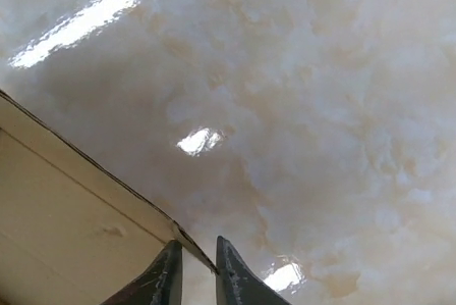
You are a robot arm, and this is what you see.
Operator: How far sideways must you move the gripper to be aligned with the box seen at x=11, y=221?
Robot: left by 4.5 inches
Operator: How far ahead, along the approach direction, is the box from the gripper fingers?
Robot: roughly 2.4 inches
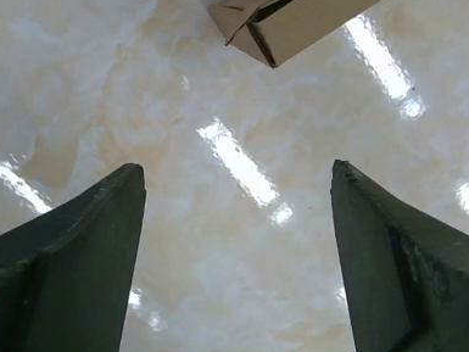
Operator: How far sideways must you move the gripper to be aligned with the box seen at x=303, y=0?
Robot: right by 1.1 inches
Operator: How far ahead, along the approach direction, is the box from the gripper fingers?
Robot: roughly 3.3 inches
